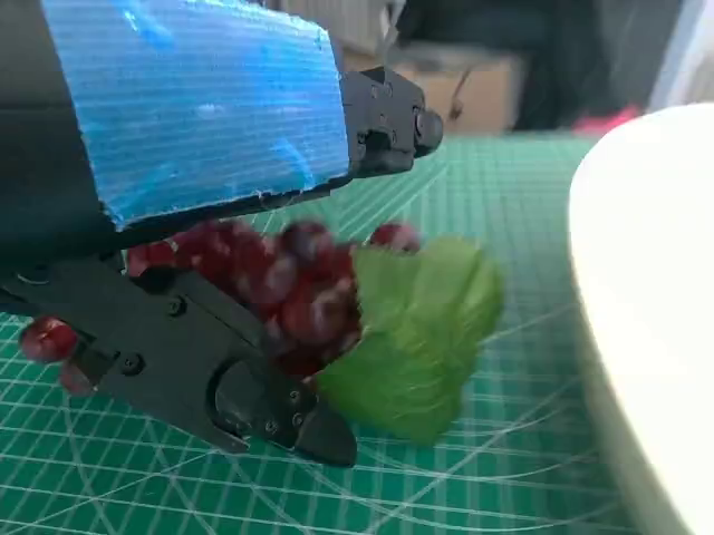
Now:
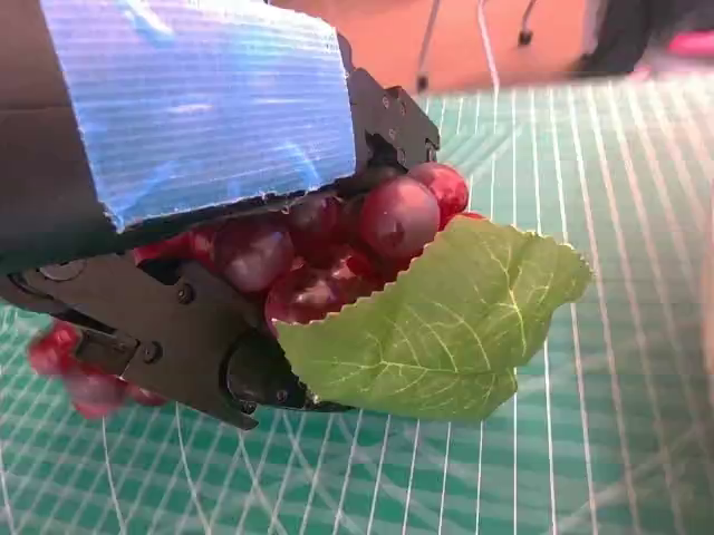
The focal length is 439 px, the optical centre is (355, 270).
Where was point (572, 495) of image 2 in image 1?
[483, 434]
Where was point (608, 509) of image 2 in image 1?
[509, 442]
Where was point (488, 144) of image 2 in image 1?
[419, 178]
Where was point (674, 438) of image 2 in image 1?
[559, 389]
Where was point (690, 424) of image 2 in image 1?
[570, 379]
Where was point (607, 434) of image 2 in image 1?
[510, 389]
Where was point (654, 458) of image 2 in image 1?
[544, 404]
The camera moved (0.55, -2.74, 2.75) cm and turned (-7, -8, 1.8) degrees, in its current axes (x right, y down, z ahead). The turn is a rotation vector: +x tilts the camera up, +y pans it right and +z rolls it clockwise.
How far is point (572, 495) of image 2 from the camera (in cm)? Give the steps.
In image 1: (483, 434)
Lens distortion: small
Corrected for the turn = (483, 434) rotated by (7, 8, -1.8) degrees = (551, 377)
Parallax in y = 377 - 495 = -118 px
Pixels from centre = 377 - 270 = 107 px
Depth = (focal length × move down - pixels from centre × move ahead) / parallax = (439 × (-2.74) - 107 × 2.75) / (-118) = (-1202.86 - 294.25) / (-118) = -1497.11 / (-118) = 12.7 cm
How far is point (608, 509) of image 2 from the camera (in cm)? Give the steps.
In image 1: (509, 442)
Lens distortion: small
Corrected for the turn = (509, 442) rotated by (7, 8, -1.8) degrees = (579, 385)
Parallax in y = 385 - 509 = -124 px
Pixels from centre = 385 - 270 = 115 px
Depth = (focal length × move down - pixels from centre × move ahead) / parallax = (439 × (-2.74) - 115 × 2.75) / (-124) = (-1202.86 - 316.25) / (-124) = -1519.11 / (-124) = 12.3 cm
